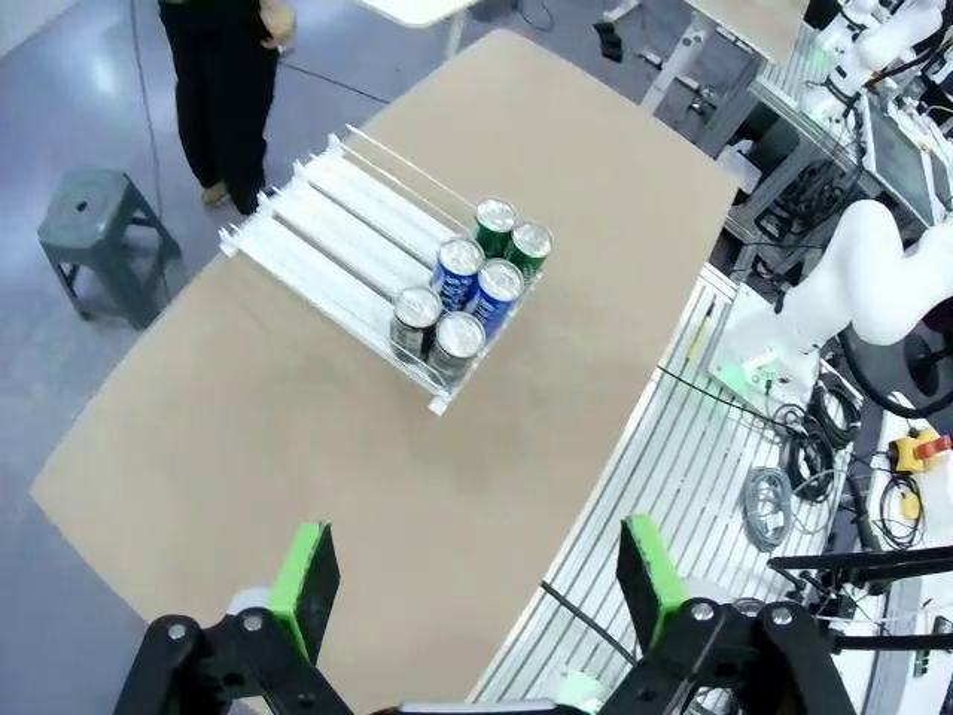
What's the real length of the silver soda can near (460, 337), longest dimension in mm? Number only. 74
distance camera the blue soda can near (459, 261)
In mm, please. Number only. 586
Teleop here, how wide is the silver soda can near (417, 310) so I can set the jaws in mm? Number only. 47
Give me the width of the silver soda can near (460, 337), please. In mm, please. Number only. 48
